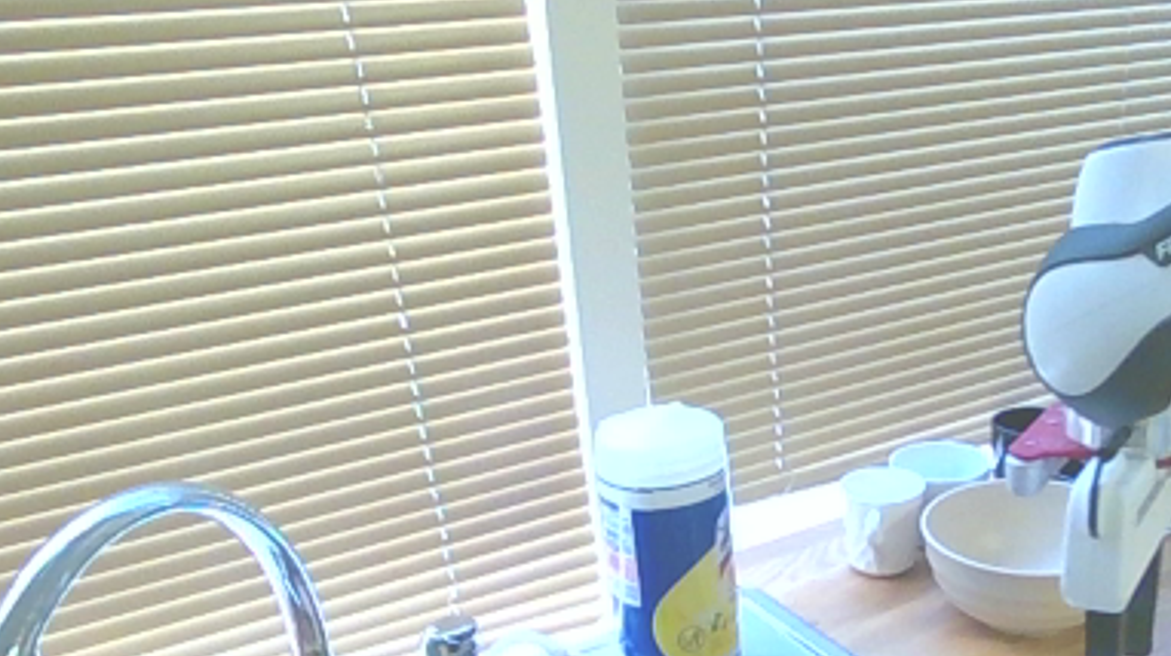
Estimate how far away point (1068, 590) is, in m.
0.70
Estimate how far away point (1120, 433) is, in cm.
70.0
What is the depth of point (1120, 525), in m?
0.67
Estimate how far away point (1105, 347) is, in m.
0.57
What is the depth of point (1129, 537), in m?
0.68
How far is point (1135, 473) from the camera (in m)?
0.69
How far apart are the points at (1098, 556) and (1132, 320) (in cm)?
17.4
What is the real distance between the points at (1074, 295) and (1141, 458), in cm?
17.1
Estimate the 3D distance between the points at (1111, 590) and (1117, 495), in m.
0.06
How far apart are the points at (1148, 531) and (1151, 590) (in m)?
0.10
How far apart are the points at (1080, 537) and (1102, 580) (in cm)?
2.7
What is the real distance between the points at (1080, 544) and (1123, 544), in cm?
2.3
